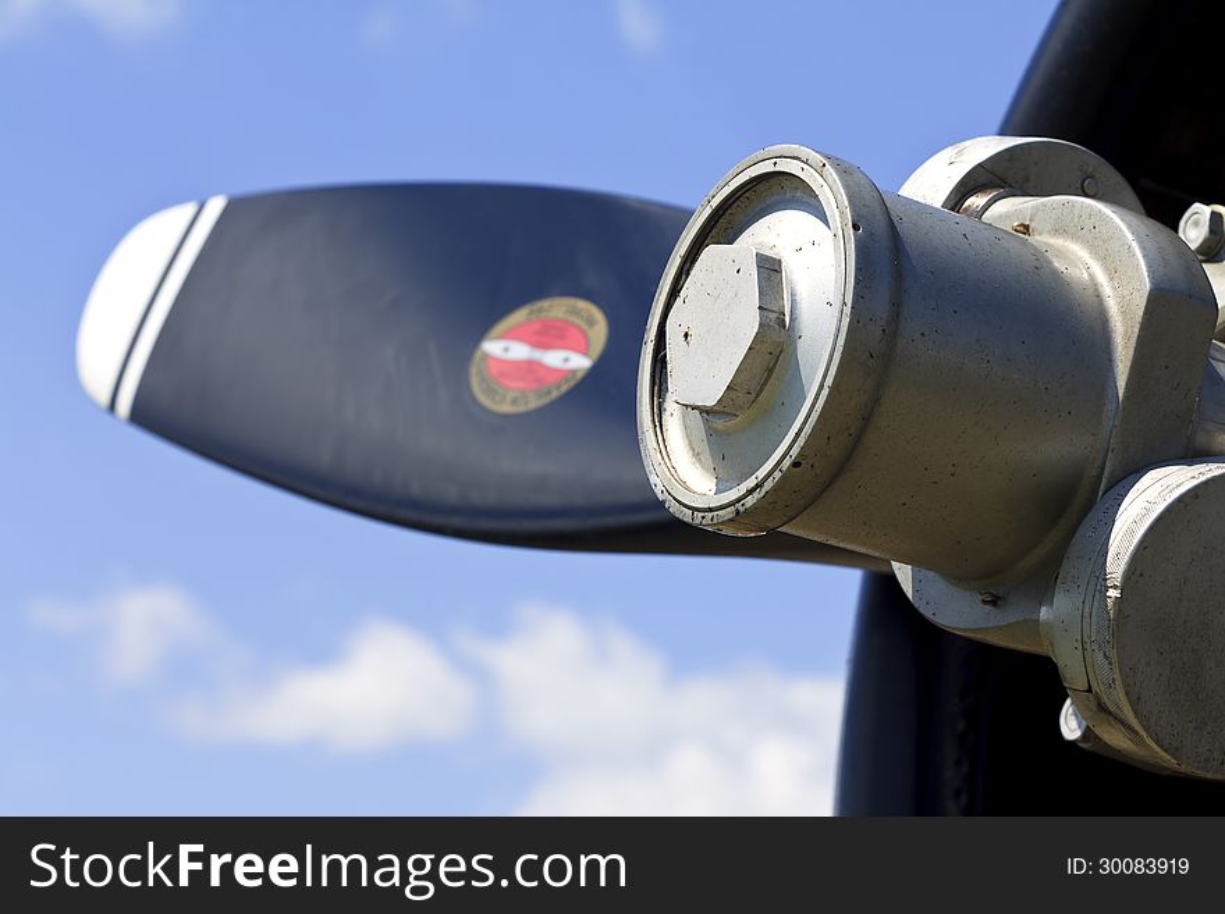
the spot at (245, 224) or the circular metal flange at pixel (810, 341) in front = The circular metal flange at pixel (810, 341)
the hexagonal metal nut at pixel (727, 329) or the round logo decal at pixel (536, 354) in front = The hexagonal metal nut
Euclidean the spot at (288, 270)–the spot at (892, 693) = 2.2 feet
depth at the spot at (892, 693) = 6.8 feet
est. distance the round logo decal at pixel (536, 354) to the hexagonal metal nut at pixel (727, 329) = 2.9 feet
the spot at (216, 365) distance from the circular metal flange at pixel (810, 341) = 3.5 feet
the spot at (216, 365) z-depth = 7.4 feet
